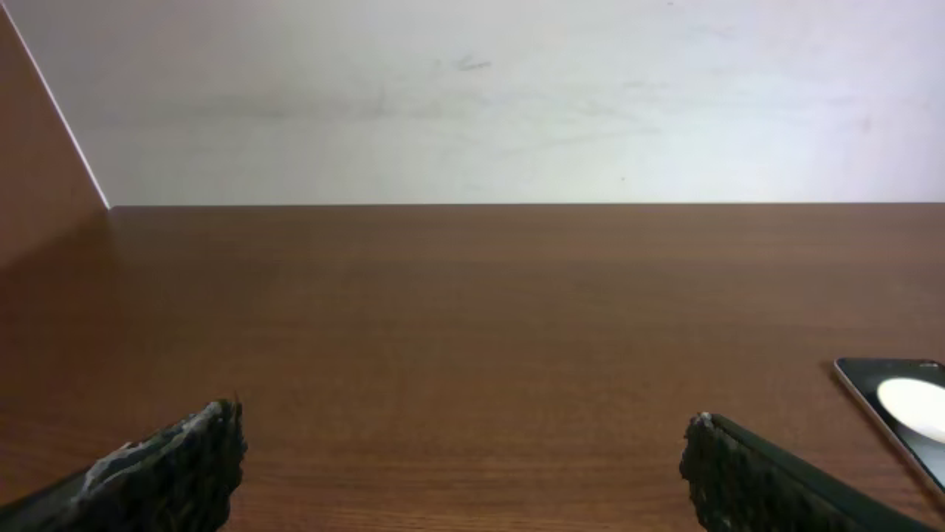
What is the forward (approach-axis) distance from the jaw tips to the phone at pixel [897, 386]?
0.185 m.
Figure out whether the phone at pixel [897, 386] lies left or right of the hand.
Looks like right.
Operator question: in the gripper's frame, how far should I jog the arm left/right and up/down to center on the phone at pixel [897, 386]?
Move 0.289 m right and 0.143 m down.
